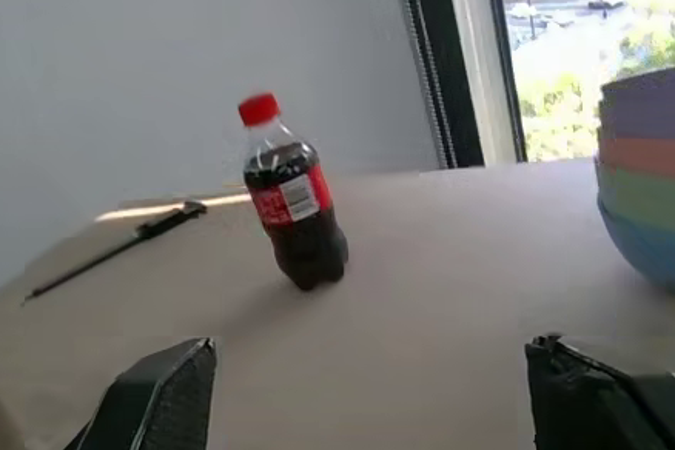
| the cola bottle span across | 6 cm |
| length of the cola bottle | 15 cm |
